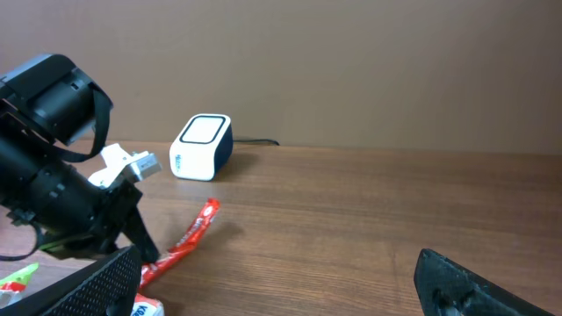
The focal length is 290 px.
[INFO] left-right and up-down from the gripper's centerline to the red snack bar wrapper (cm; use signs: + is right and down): [-14.2, 17.7]
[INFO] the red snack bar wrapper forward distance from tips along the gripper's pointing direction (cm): 16.5
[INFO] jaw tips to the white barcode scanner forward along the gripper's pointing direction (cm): 39.0
